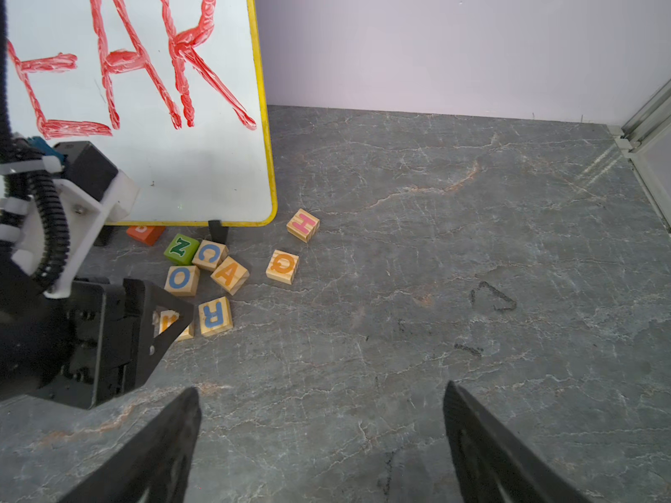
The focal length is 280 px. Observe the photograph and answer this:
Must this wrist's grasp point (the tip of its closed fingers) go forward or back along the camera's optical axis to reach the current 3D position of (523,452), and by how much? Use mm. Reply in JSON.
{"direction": "back", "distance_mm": 28}

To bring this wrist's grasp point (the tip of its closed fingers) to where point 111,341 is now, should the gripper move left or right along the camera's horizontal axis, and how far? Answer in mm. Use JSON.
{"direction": "left", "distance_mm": 118}

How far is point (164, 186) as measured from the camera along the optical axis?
30.7 cm

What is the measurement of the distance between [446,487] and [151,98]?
42.2 centimetres

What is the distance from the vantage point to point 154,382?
0.899 feet

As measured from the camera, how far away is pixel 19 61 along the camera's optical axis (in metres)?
0.24

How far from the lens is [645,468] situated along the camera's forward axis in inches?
10.26

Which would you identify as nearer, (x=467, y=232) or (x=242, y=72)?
(x=242, y=72)

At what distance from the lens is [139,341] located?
0.542ft

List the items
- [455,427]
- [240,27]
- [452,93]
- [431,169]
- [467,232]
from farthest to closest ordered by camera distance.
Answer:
1. [452,93]
2. [431,169]
3. [467,232]
4. [240,27]
5. [455,427]

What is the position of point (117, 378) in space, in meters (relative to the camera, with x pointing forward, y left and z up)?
(0.153, 0.123, -0.066)

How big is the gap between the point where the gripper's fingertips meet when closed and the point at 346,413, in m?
0.20

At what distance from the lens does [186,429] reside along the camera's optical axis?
8.8cm

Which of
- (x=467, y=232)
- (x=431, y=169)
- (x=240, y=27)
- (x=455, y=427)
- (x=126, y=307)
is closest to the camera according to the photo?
(x=455, y=427)

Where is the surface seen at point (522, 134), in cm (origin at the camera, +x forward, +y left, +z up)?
(45.6, -29.2, 17.2)

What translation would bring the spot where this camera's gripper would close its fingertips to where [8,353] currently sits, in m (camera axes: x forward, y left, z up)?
(0.018, 0.137, 0.008)

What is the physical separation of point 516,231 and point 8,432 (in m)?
0.58

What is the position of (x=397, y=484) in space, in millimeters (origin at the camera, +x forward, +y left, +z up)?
(247, -52, -185)

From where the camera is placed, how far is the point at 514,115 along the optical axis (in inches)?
19.18

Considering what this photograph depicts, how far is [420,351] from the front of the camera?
0.30 meters

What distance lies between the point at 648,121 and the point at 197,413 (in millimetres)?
701

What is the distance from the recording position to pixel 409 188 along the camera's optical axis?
1.305 feet

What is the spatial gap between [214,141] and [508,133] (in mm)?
437

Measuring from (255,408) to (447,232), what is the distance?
29.0 cm

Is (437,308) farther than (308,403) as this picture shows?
Yes

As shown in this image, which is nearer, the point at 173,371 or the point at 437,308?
the point at 173,371

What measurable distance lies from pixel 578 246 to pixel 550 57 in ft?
0.87
